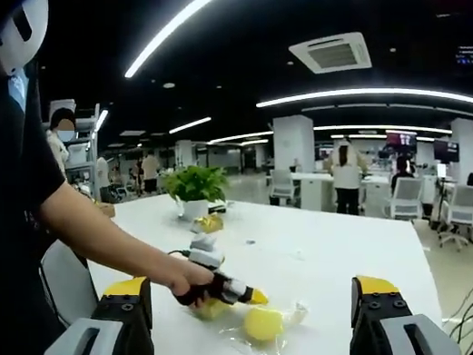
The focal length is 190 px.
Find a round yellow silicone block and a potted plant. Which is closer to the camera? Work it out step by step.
Round yellow silicone block: pixel (263, 322), depth: about 30.4 cm
Potted plant: pixel (192, 185), depth: about 97.7 cm
Compare the depths: 30.4 < 97.7
Answer: round yellow silicone block
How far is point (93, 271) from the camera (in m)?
0.484
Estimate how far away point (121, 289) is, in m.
0.081
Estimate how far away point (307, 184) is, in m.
3.243
